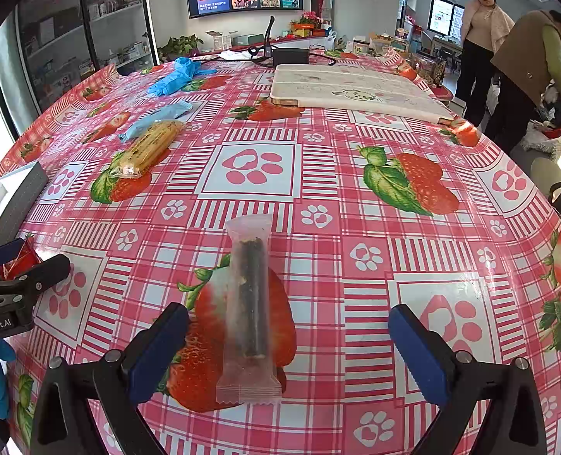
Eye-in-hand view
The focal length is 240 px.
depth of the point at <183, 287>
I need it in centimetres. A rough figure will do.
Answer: 12cm
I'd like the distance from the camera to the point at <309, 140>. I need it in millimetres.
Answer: 204mm
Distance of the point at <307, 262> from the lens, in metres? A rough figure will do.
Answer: 0.13m
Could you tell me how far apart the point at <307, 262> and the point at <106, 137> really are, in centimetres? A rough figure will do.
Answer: 32cm
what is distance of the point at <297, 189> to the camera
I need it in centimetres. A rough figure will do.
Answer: 16cm
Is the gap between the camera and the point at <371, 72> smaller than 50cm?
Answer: yes
